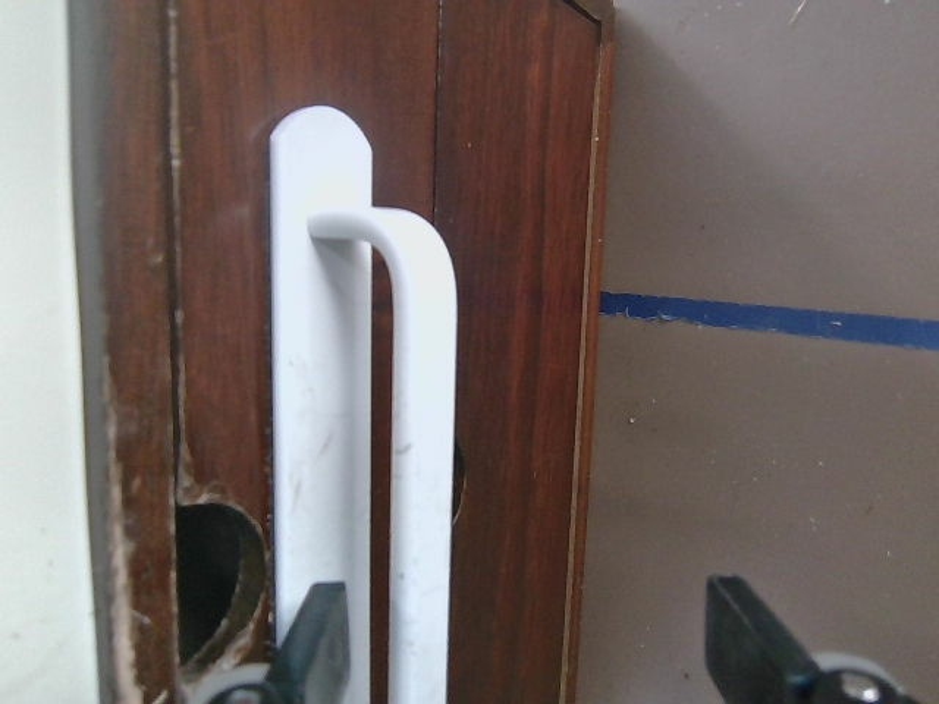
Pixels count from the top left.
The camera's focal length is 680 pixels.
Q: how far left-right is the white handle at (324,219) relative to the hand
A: Left 0.043 meters
